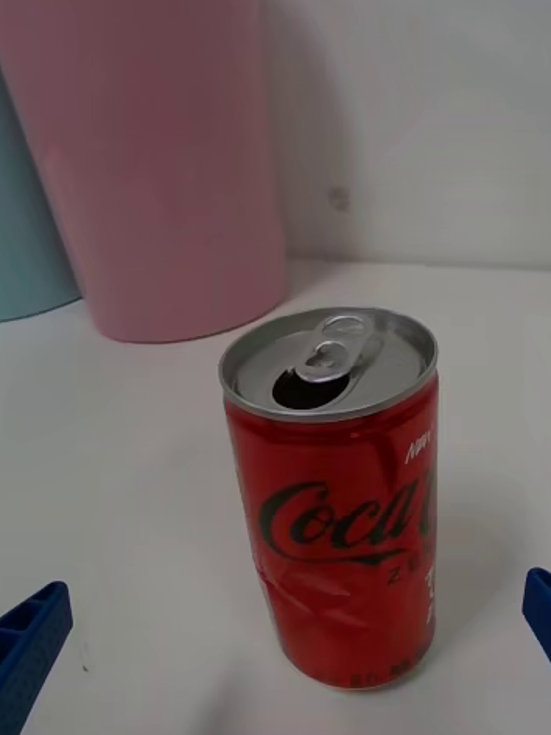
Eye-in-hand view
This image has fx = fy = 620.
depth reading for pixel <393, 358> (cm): 14.4
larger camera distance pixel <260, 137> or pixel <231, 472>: pixel <260, 137>
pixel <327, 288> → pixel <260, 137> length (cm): 11.5
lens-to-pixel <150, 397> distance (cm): 34.6
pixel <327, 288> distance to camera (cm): 45.1
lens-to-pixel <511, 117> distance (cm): 40.0
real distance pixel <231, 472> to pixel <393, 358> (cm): 15.0
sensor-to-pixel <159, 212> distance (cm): 36.7
